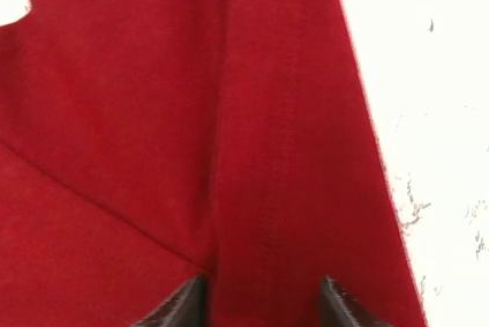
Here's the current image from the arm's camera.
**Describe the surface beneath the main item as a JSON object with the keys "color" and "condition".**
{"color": "white", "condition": "scuffed, with dark marks"}

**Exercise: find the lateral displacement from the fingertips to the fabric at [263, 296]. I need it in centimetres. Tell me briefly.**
Looks like 0.1cm to the right.

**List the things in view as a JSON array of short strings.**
["red fabric", "white surface with dark marks", "two dark gripper fingertips"]

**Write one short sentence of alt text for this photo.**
Two dark gripper fingers reach toward a red cloth with visible seams on a scuffed white surface.

